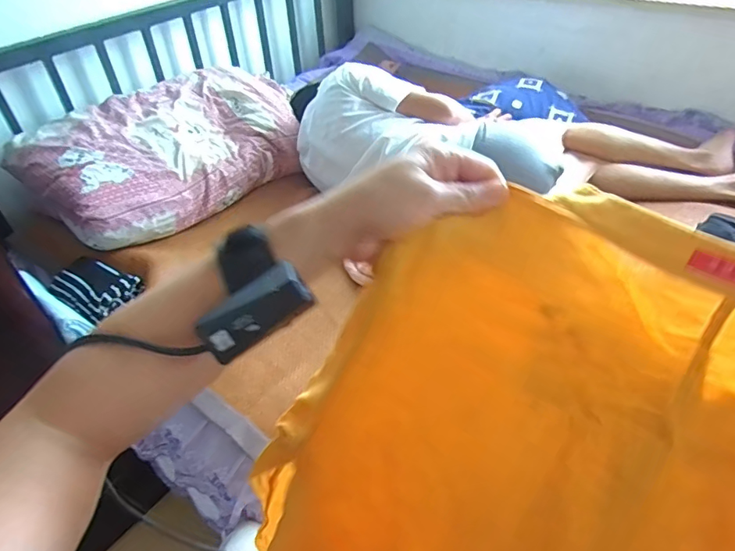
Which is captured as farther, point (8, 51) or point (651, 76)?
point (651, 76)

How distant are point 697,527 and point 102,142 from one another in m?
1.22

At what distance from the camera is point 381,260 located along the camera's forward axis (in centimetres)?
33.5

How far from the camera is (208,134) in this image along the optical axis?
1.26 m

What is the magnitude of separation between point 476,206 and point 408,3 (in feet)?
5.71

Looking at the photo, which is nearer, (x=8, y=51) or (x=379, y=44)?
(x=8, y=51)

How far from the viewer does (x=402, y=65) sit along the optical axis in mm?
1738

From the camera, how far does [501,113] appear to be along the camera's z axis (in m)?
1.39

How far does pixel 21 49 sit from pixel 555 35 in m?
1.50

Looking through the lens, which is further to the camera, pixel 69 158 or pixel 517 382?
pixel 69 158

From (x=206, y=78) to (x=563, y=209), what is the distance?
128.6 centimetres

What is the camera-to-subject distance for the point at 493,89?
144.8cm

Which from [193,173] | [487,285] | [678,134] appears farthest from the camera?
[678,134]

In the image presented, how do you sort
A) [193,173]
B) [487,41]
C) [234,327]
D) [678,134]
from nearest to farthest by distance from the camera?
[234,327] < [193,173] < [678,134] < [487,41]

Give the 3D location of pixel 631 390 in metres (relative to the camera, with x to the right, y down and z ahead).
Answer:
(0.160, 0.070, 0.304)

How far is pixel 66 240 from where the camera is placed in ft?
3.82

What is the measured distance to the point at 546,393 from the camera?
0.33 metres

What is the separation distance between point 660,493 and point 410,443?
15.2cm

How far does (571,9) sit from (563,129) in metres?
0.56

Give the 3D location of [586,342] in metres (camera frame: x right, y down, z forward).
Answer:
(0.138, 0.042, 0.315)

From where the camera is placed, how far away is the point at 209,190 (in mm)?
1147

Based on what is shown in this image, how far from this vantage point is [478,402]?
338mm

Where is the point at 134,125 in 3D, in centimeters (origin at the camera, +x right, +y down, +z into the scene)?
(-57.3, -37.0, 116.4)
